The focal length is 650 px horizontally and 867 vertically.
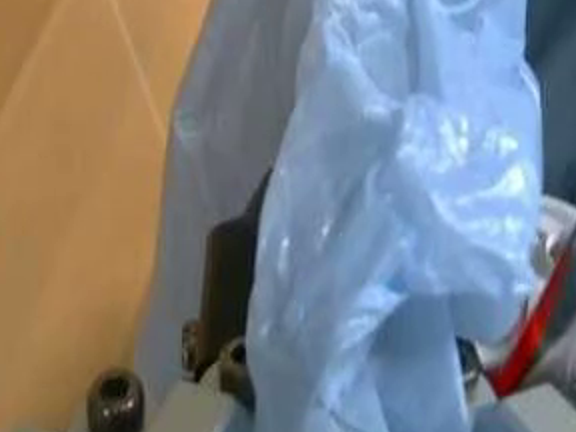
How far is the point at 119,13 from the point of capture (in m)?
0.532

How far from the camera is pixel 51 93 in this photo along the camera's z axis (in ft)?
1.619

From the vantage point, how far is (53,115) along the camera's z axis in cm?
48.6

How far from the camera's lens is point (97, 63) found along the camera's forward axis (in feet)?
1.675

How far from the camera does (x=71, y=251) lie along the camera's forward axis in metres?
0.452

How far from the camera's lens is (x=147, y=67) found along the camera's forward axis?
0.519 m

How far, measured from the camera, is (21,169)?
46.6cm
